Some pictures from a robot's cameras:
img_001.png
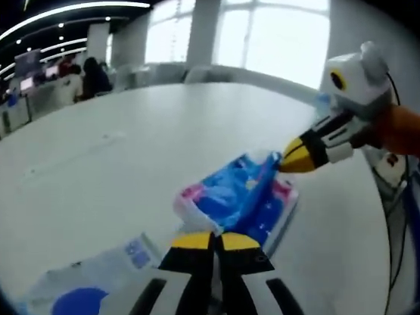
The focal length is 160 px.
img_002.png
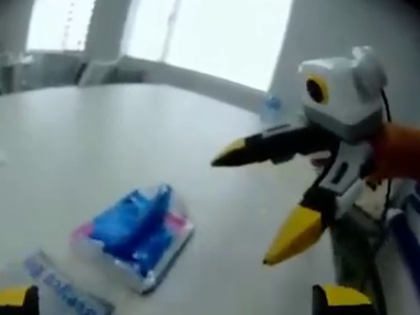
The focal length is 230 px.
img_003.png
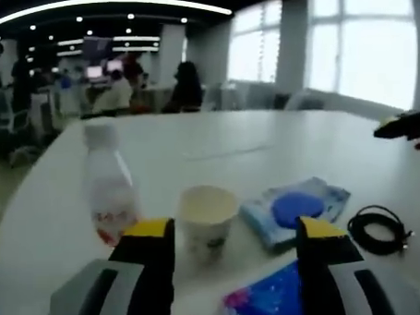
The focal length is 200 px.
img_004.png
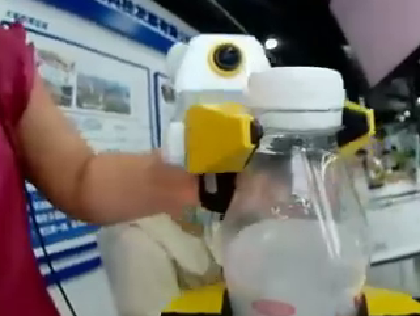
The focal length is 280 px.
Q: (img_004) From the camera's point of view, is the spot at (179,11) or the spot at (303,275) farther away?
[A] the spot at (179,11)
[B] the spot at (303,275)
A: A
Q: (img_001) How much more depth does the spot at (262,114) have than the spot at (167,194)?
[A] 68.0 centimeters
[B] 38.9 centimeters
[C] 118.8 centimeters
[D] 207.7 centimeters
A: B
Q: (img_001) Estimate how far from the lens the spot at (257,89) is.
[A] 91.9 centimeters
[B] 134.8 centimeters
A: B
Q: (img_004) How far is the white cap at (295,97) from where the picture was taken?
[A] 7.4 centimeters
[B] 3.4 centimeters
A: A
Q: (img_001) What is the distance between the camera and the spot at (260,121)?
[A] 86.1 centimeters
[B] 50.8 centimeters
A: B
